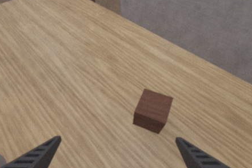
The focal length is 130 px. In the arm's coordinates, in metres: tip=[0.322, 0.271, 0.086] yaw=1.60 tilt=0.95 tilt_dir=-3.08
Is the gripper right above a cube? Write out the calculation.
Cube: at (153, 111)
Where the gripper would land if lowered straight down: (121, 155)
Offset right in the picture: about 0.045 m
Offset up in the picture: about 0.051 m
Picture right, in the arm's axes = (cos(yaw), sin(yaw)) = (cos(1.60), sin(1.60)) = (-0.029, 1.000)
Picture up, in the arm's axes = (-sin(yaw), cos(yaw)) = (-1.000, -0.029)
Move = offset right * picture right + offset up * picture up = 0.045 * (-0.029, 1.000) + 0.051 * (-1.000, -0.029) = (-0.052, 0.044) m
New position = tip + move = (0.322, 0.271) + (-0.052, 0.044) = (0.270, 0.315) m
Length of the move = sqrt((-0.052)^2 + 0.044^2) = 0.068 m
Lined up (within 0.02 m)? 0.068 >= 0.02, so no
